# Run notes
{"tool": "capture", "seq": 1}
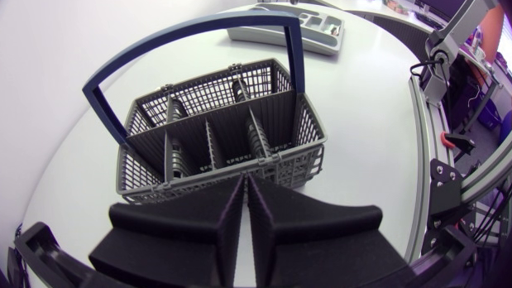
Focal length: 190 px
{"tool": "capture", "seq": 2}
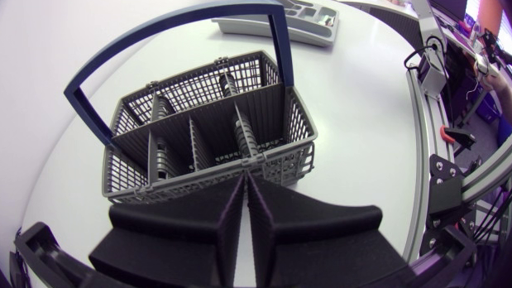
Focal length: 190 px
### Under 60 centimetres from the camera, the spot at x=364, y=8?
no

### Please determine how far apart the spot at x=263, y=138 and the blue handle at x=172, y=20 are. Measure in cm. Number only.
18

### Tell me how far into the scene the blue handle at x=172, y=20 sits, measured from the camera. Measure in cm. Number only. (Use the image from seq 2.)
10

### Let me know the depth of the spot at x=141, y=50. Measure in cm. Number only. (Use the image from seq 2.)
54

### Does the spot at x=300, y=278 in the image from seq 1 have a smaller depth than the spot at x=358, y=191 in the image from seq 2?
yes

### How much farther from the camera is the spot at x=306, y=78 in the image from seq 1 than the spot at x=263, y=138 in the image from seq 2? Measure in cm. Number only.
14

